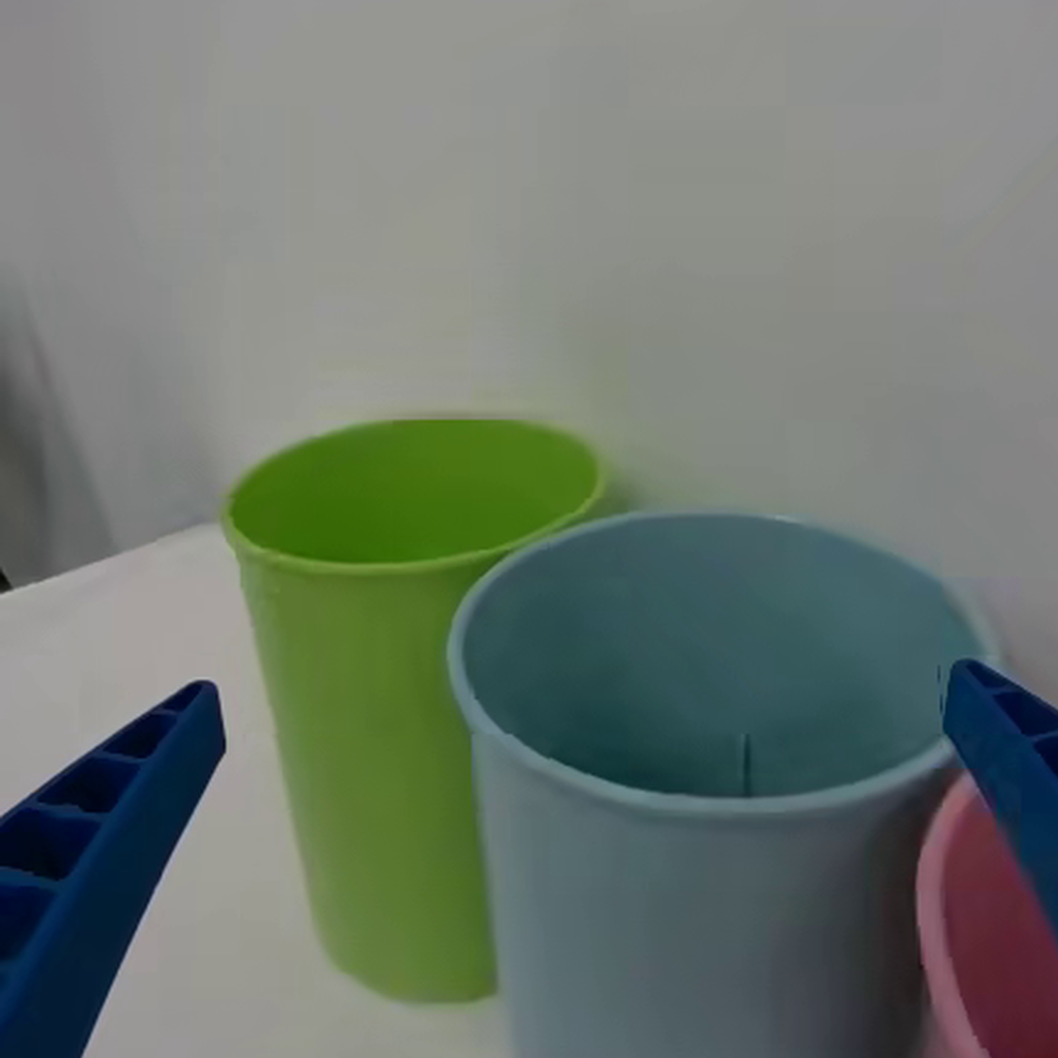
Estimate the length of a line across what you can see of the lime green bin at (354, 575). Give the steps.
Actual size ≈ 24.9 cm
Edges: (318, 929), (432, 419)
Size in the image = √((432 − 318)² + (929 − 419)²) = 523 px
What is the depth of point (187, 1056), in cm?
40.7
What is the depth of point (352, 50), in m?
0.552
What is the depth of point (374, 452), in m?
0.493
